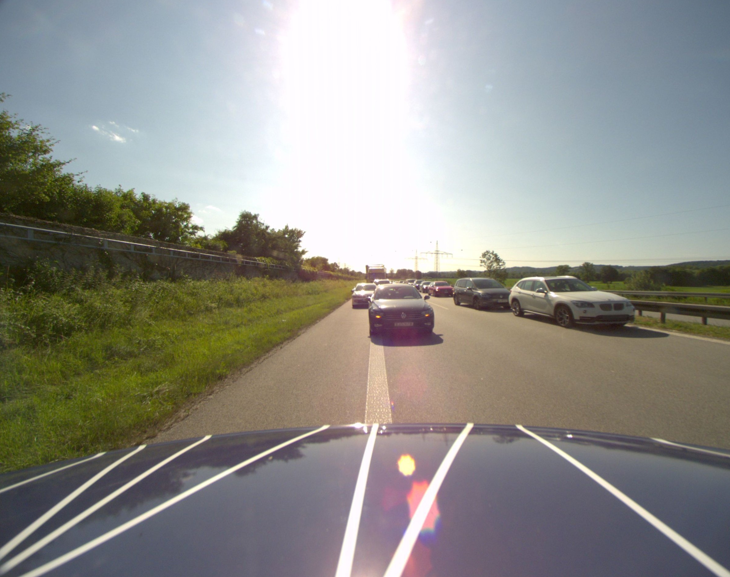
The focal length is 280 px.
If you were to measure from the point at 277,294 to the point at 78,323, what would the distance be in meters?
11.9

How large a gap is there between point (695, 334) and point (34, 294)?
15784mm

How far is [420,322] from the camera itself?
7.20 m

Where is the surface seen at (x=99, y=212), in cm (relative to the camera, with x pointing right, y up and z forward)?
(-814, 236, 893)

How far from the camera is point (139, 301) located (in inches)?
302

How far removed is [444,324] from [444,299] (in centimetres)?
1323

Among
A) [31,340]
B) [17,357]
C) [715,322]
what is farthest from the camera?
[715,322]

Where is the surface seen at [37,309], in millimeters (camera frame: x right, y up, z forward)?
(-6475, -403, 5837)

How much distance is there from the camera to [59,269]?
7.09 m

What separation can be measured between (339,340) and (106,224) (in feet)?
26.6

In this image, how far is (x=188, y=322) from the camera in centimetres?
901

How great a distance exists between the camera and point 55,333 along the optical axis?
5.65m

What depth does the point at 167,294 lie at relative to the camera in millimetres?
9283

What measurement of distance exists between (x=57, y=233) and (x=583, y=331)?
14.2 metres

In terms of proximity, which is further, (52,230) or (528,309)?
(528,309)

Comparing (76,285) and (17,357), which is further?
(76,285)

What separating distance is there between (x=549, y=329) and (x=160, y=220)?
15.6 meters

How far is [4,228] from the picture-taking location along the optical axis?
239 inches

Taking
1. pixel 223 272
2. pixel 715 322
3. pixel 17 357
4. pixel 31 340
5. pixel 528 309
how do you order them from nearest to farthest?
pixel 17 357 < pixel 31 340 < pixel 715 322 < pixel 528 309 < pixel 223 272

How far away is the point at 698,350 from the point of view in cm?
572

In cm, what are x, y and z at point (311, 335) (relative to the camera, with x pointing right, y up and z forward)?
(-166, -151, 906)

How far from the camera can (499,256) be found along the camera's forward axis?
6282 centimetres

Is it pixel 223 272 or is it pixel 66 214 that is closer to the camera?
pixel 66 214
